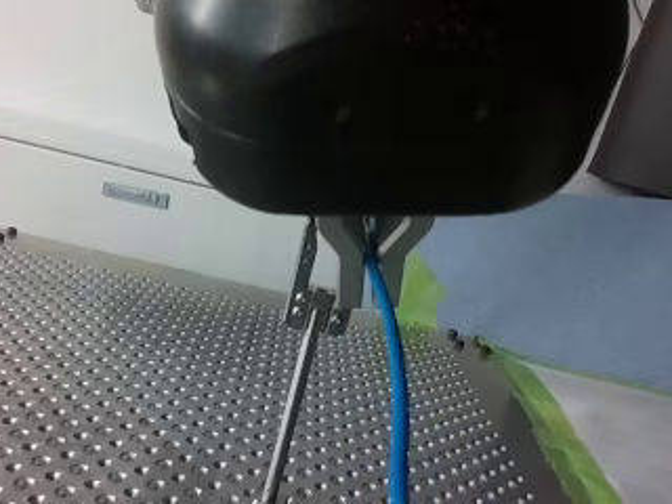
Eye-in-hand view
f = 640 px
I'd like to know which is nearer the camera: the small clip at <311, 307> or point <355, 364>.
The small clip at <311, 307>
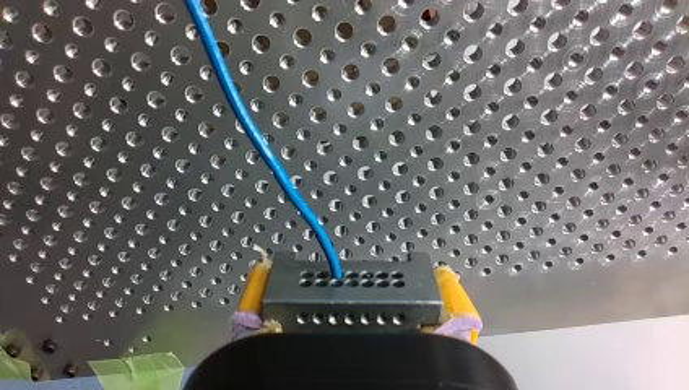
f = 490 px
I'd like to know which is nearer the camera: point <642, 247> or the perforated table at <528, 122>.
The perforated table at <528, 122>
